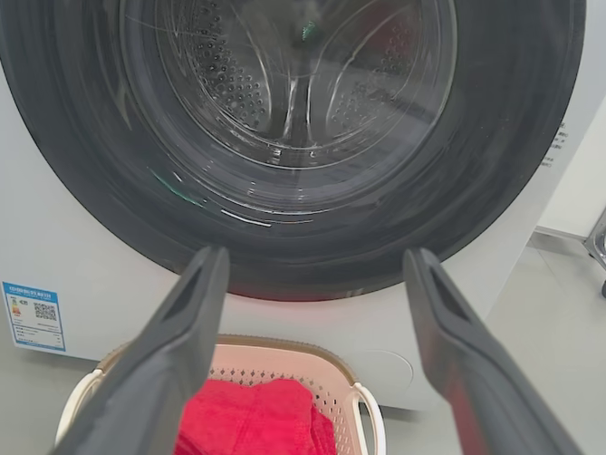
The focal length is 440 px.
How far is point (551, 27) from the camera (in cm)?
33.1
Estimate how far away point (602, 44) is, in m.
0.376
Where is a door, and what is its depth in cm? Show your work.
Location: (514, 51)
Edge pixels: (9, 85), (572, 85)
Size in pixels = 572 - 9 = 563 px
Real size ≈ 47.4 cm
Depth = focal length * real size / size in pixels = 440 * 47.4 / 563 = 37.0 cm
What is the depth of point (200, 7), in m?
0.406
